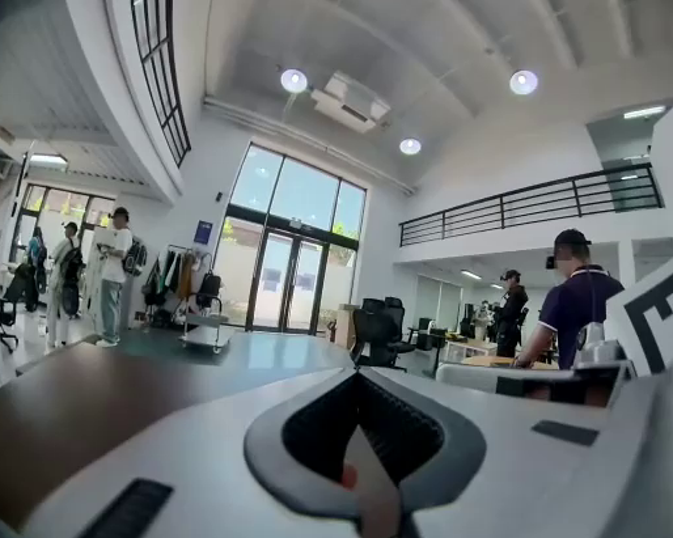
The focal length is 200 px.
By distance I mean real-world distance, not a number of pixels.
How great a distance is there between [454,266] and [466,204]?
78.28 inches

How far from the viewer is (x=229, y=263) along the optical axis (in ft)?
14.352

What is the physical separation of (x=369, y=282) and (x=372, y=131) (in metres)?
4.614

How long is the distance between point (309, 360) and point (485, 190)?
17.805 feet

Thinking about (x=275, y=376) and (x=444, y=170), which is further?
(x=444, y=170)

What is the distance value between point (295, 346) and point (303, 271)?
1.981 m

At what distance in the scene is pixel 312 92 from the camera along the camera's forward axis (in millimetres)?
3628

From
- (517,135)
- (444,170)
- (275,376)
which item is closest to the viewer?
(275,376)

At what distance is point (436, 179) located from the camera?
5272 mm

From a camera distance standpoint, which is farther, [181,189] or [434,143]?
[434,143]

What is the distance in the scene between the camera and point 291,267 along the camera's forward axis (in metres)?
5.074

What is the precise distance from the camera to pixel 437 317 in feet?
22.512

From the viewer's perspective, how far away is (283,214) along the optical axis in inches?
197.14

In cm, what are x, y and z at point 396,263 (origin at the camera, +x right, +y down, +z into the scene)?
(191.1, -17.2, 616.8)

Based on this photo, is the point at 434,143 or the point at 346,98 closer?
the point at 346,98

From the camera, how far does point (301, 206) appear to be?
17.173 feet

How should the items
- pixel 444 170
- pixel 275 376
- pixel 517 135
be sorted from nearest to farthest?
pixel 275 376
pixel 517 135
pixel 444 170

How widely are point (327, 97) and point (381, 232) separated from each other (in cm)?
395.2

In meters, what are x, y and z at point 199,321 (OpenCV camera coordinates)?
(-1.996, 0.746, 2.571)

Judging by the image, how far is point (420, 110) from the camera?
4241 millimetres

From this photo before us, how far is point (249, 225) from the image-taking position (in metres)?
4.613

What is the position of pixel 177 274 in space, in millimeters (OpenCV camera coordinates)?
(-2971, 89, 3226)

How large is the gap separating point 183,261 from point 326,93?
15.112ft
